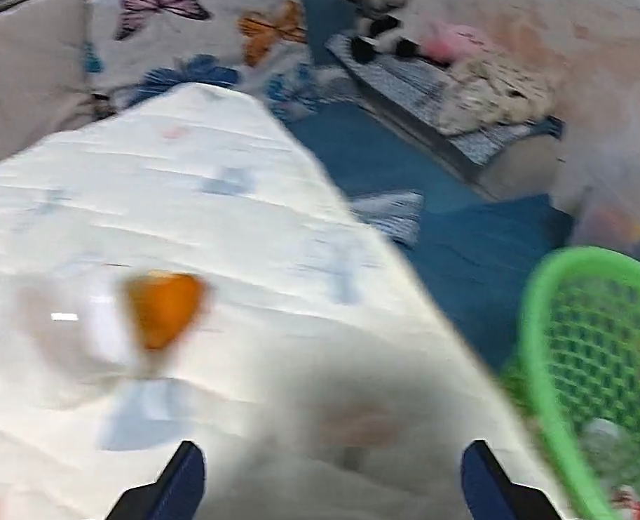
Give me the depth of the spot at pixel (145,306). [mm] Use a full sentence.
From the lens, the spot at pixel (145,306) is about 198 mm away.
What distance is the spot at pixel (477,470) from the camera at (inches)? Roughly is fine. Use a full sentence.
The camera is separated from the spot at pixel (477,470) by 4 in.
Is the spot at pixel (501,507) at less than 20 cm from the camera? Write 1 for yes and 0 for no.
1
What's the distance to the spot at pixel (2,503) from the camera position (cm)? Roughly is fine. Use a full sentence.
The spot at pixel (2,503) lies at roughly 14 cm from the camera.
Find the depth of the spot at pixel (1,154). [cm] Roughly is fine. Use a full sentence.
The distance between the lens and the spot at pixel (1,154) is 75 cm.
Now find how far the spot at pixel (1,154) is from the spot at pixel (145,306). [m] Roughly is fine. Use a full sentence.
The spot at pixel (145,306) and the spot at pixel (1,154) are 0.88 m apart.
